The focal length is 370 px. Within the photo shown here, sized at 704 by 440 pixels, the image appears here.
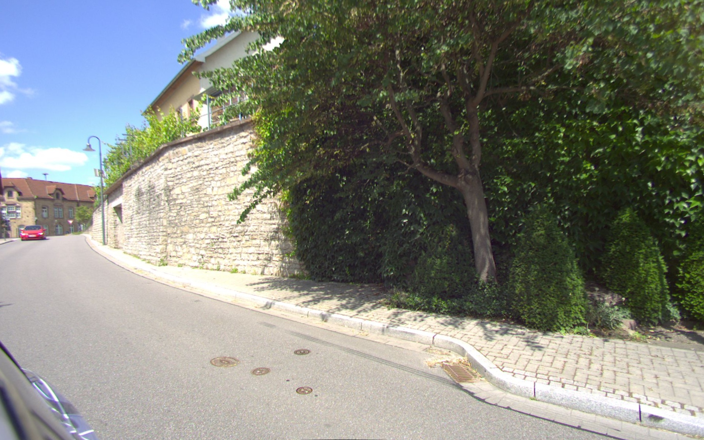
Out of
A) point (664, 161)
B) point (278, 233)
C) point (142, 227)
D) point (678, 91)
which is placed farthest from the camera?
point (142, 227)

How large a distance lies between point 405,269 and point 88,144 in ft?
84.3

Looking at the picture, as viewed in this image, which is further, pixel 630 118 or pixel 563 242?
pixel 630 118

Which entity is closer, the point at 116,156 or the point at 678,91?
the point at 678,91

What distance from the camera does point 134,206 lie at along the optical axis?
16129 millimetres

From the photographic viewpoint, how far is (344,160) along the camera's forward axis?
704cm

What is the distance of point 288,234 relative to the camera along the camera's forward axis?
29.2 feet

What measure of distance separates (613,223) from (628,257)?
2.48ft

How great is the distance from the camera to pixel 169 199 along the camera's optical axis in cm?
1218

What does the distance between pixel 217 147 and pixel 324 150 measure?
5196 millimetres

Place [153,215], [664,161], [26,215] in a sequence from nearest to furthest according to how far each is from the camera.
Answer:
[664,161]
[153,215]
[26,215]

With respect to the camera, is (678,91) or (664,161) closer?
(678,91)

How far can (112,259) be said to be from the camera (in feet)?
55.6

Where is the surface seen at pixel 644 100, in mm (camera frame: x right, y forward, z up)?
(3535, 4347, 1368)

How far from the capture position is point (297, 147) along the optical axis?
24.8 ft

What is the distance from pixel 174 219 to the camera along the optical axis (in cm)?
1200

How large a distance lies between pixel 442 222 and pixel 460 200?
0.85 meters

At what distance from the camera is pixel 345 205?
7.84m

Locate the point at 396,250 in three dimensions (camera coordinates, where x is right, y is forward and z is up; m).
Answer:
(0.88, 6.48, -0.54)

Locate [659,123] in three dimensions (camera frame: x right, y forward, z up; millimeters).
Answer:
(4541, 5307, 1353)

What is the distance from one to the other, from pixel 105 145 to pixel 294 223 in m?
19.7

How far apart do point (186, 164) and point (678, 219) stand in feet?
38.8

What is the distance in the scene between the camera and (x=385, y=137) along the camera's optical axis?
24.7ft
